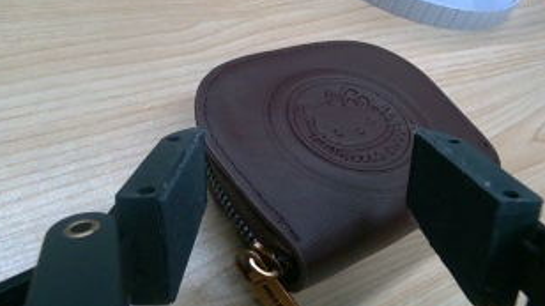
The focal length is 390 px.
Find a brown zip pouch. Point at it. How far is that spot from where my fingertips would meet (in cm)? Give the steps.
Where the fingertips would meet: at (303, 160), depth ≈ 11.4 cm
Brown zip pouch: at (314, 110), depth ≈ 14.1 cm
Forward = object depth − fingertip depth = 14.1 − 11.4 = 2.7 cm
Right of the fingertips ≈ 0.6 cm
Down from the fingertips ≈ -1.6 cm
Total distance = √(forward² + right² + down²) = √(2.7² + 0.6² + (-1.6)²) = 3.2 cm
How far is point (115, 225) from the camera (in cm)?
6.8
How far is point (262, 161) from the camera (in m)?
0.121
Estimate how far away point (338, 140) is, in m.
0.133
